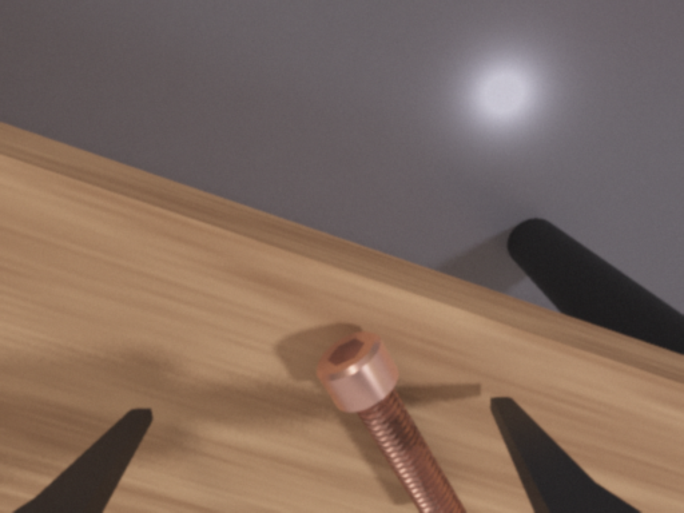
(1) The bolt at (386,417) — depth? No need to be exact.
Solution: approx. 12 centimeters
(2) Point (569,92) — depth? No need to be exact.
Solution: approx. 74 centimeters
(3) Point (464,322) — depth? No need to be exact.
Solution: approx. 13 centimeters
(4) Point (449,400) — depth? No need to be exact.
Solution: approx. 13 centimeters
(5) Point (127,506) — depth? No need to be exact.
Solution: approx. 15 centimeters
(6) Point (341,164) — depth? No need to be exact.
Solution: approx. 79 centimeters
